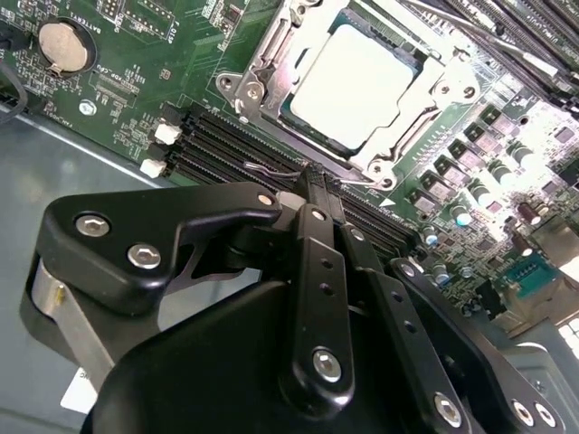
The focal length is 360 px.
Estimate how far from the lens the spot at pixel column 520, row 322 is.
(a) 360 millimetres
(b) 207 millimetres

b

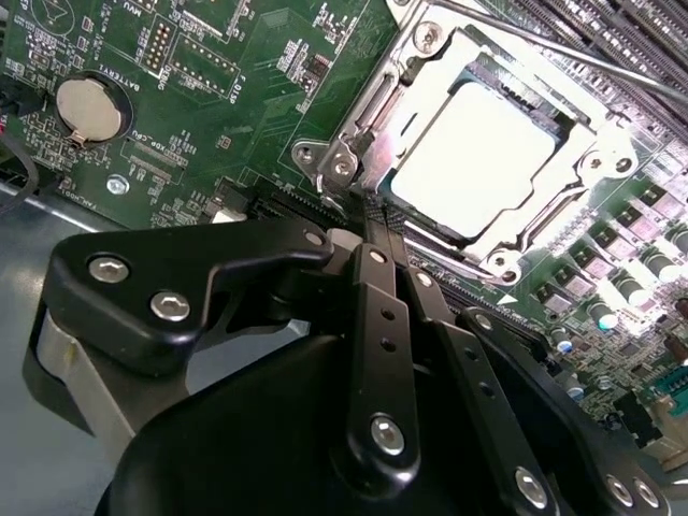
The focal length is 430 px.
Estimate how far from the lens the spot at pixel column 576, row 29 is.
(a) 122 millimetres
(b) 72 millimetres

a

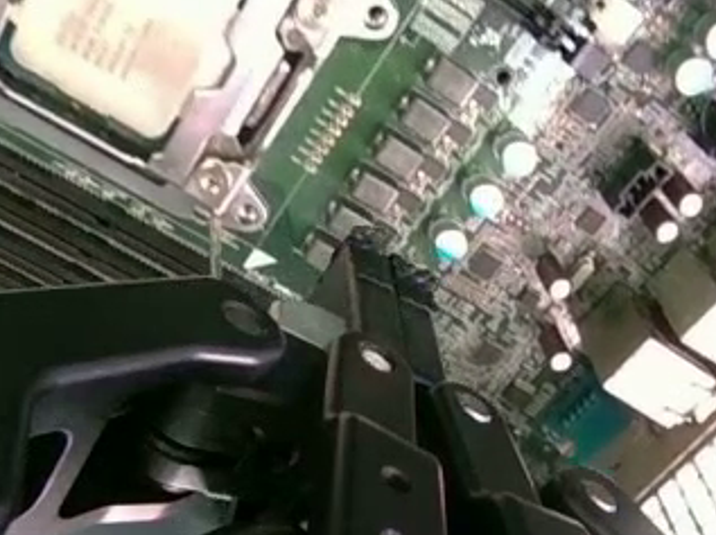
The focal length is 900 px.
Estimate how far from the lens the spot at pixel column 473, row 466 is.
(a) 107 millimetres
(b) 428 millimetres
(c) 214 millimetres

a

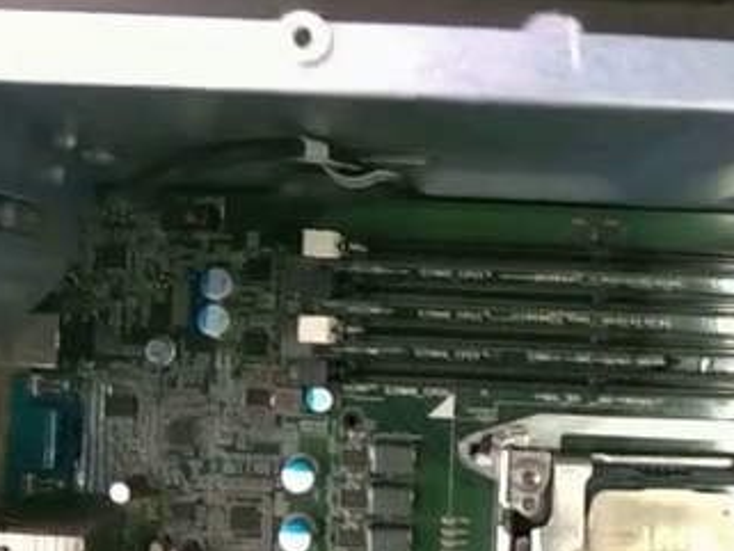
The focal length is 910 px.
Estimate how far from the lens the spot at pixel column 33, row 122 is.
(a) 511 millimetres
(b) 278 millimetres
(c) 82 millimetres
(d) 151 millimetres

d

